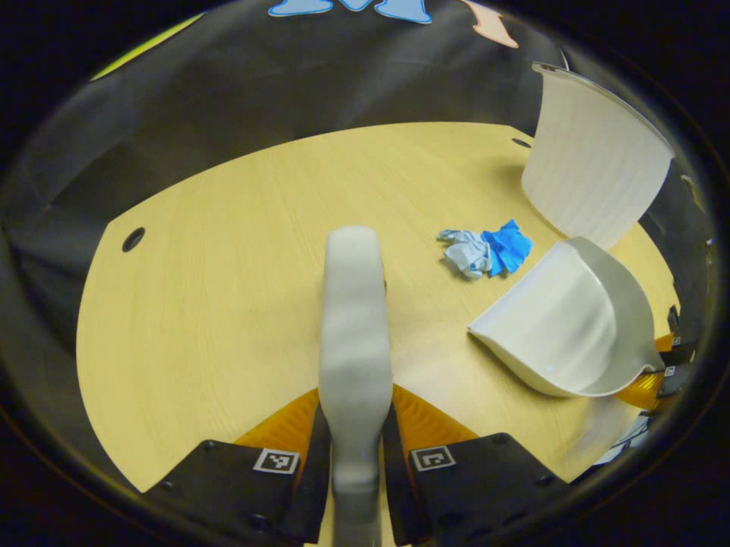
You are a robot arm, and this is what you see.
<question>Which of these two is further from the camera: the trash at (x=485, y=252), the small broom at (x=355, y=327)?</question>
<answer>Of the two, the trash at (x=485, y=252) and the small broom at (x=355, y=327), the farther is the trash.</answer>
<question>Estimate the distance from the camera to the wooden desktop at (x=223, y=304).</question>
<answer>Measured from the camera, the wooden desktop at (x=223, y=304) is 0.200 m away.</answer>
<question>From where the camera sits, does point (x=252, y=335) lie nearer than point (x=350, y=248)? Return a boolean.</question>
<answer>False</answer>
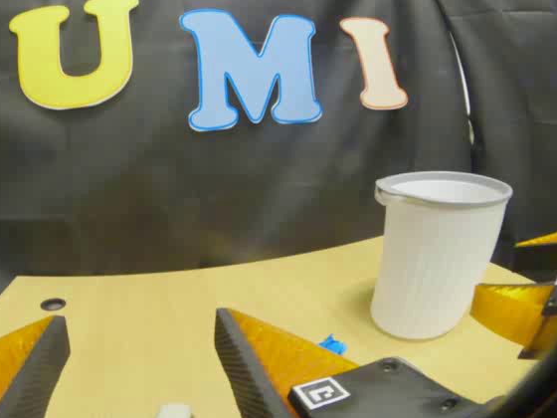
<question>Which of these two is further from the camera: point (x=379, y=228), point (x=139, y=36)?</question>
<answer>Of the two, point (x=379, y=228) and point (x=139, y=36), the farther is point (x=379, y=228).</answer>
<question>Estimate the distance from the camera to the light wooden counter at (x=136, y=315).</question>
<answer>Measured from the camera, the light wooden counter at (x=136, y=315) is 0.515 m away.</answer>
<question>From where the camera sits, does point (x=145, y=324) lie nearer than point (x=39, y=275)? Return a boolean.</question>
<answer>True</answer>
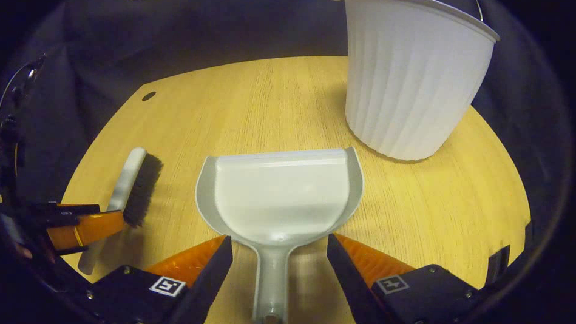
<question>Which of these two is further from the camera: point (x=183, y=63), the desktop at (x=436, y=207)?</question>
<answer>Of the two, point (x=183, y=63) and the desktop at (x=436, y=207), the farther is point (x=183, y=63).</answer>
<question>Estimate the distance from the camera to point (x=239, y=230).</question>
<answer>Measured from the camera, point (x=239, y=230) is 0.189 m away.</answer>
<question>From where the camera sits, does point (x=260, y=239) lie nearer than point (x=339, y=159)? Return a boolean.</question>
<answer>True</answer>
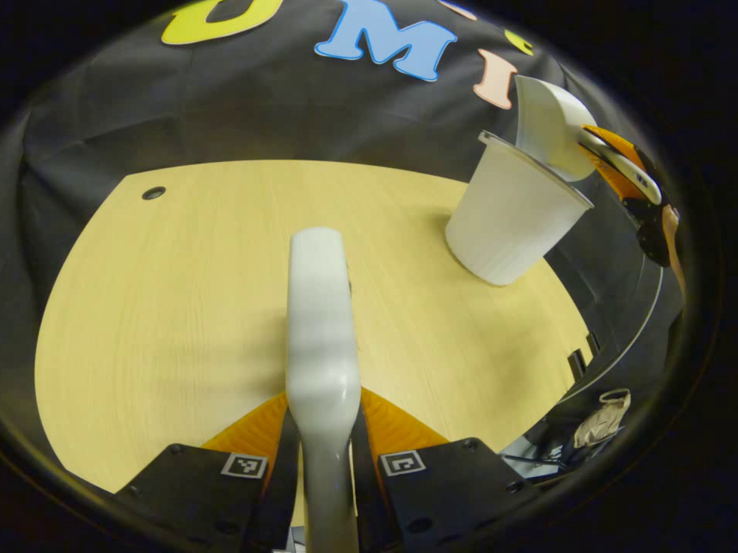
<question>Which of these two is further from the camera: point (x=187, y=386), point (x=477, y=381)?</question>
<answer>Of the two, point (x=187, y=386) and point (x=477, y=381), the farther is point (x=477, y=381).</answer>
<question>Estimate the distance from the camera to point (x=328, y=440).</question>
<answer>Measured from the camera, point (x=328, y=440) is 0.088 m away.</answer>
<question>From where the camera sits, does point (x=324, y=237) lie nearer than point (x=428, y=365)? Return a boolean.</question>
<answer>True</answer>
